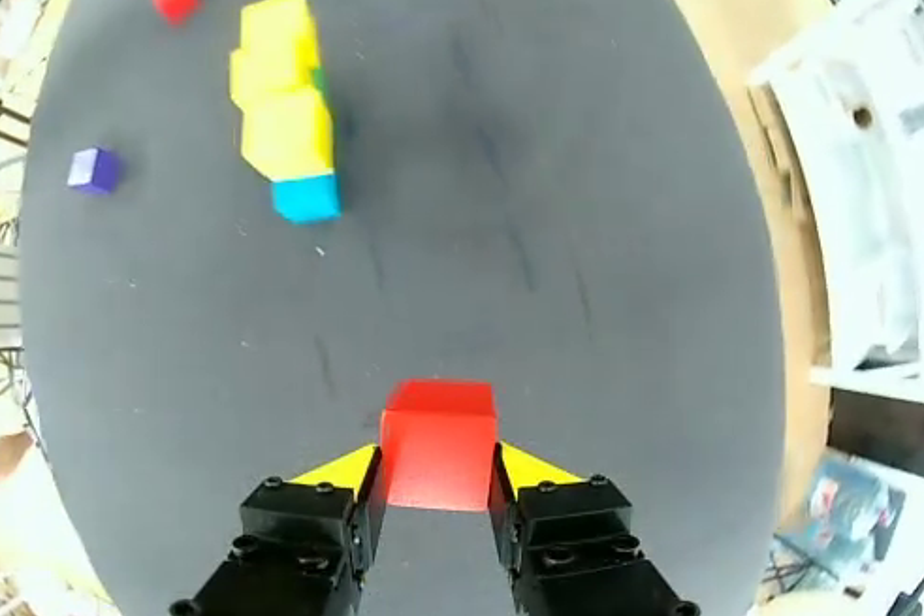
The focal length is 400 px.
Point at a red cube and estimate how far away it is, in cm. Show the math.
Position in the image: (435, 441)
Opposite edges: (380, 440), (493, 449)
Size in the image = √((493 - 380)² + (449 - 440)²) = 113 px
Real size ≈ 2.9 cm
Depth = focal length × real size / size in the image = 400 × 2.9 / 113 = 10.3 cm
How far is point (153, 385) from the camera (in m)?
0.224
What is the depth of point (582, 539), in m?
0.066
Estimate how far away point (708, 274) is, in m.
0.238
